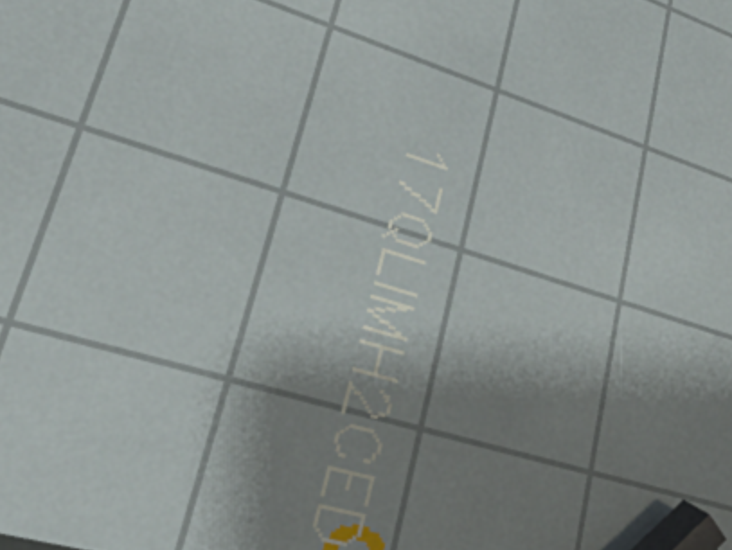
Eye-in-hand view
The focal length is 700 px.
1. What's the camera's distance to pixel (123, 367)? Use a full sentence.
The image puts pixel (123, 367) at a depth of 0.080 m.
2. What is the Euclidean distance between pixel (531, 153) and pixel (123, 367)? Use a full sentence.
The 3D distance between pixel (531, 153) and pixel (123, 367) comes to 0.060 m.
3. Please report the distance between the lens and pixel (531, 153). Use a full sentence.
From the look of it, pixel (531, 153) is 0.098 m from the camera.
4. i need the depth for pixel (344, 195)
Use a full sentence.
Looking through the camera, pixel (344, 195) is about 0.091 m away.
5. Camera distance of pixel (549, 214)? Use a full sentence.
The depth of pixel (549, 214) is 0.096 m.
